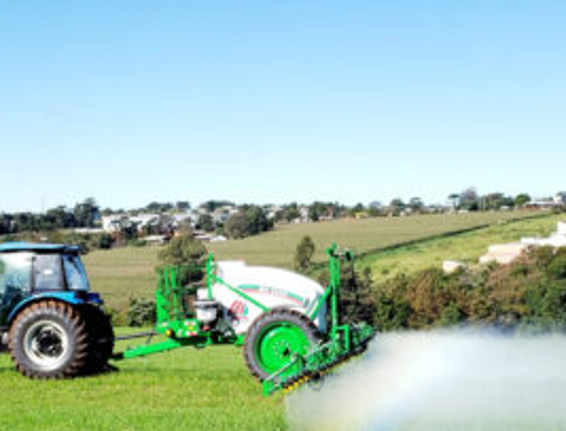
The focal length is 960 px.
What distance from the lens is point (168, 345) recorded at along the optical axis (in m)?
17.2

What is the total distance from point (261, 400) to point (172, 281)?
12.1ft

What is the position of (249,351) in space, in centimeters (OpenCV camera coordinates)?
(-57, 228, 1589)

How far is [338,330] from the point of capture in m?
15.2

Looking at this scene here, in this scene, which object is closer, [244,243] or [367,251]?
[244,243]

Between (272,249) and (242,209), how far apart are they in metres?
37.5

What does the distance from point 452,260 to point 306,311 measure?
5563 cm

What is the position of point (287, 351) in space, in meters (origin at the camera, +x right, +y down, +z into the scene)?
(0.07, 2.30, 16.09)

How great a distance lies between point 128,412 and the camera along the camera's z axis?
1240 cm

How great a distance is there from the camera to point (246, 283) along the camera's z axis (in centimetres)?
1644

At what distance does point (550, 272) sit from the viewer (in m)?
55.2

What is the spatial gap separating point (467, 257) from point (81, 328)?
186 feet

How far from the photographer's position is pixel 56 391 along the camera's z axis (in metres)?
15.7

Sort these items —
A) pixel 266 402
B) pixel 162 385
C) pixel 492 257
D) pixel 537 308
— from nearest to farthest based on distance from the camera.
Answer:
1. pixel 266 402
2. pixel 162 385
3. pixel 537 308
4. pixel 492 257

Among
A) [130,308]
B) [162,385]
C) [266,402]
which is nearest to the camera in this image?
[266,402]

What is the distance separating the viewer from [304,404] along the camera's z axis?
13390mm

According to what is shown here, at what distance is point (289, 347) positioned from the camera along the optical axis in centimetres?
1600

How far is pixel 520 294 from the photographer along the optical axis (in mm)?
55064

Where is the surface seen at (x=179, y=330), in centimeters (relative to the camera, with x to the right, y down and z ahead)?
(-187, 207, 1703)

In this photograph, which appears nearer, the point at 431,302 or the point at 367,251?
the point at 431,302

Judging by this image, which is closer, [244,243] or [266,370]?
[266,370]

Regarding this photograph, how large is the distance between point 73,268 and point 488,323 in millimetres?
39447

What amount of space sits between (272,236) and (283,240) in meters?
6.34
